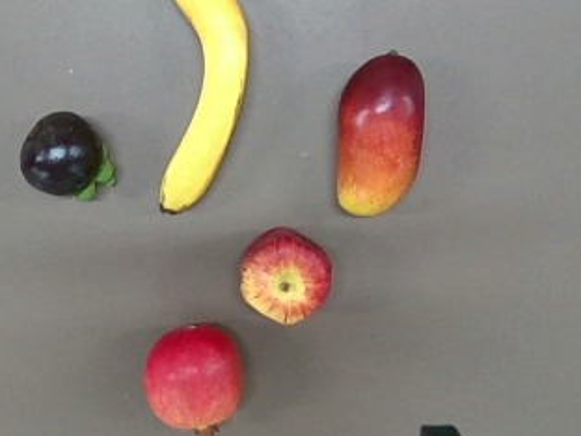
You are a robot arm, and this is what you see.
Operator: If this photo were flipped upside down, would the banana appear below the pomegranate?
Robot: yes
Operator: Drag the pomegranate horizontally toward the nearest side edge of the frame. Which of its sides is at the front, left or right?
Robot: left
